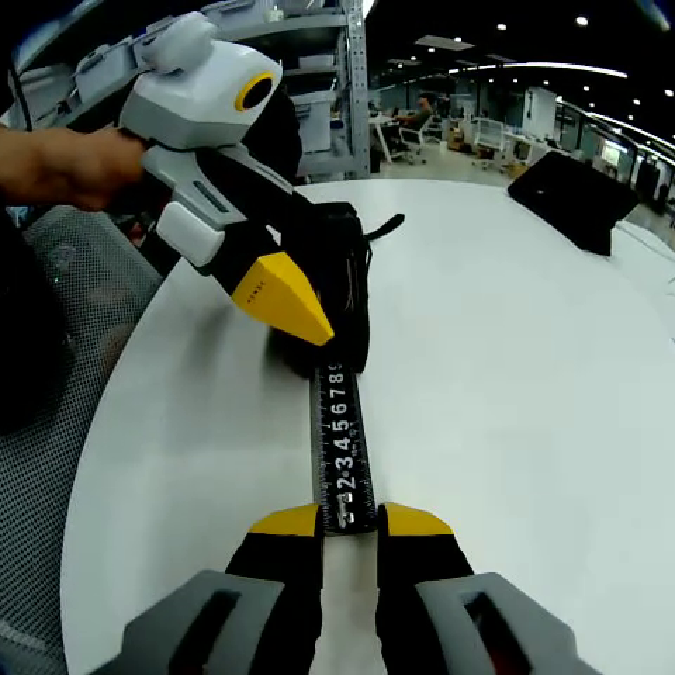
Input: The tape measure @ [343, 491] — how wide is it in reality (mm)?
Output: 22 millimetres
